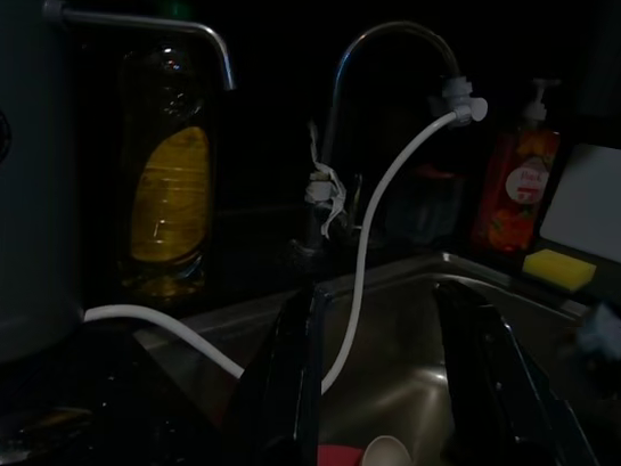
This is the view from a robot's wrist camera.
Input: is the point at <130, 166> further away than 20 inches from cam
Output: no
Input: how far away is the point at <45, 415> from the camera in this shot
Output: The camera is 0.285 meters from the point at <45, 415>.
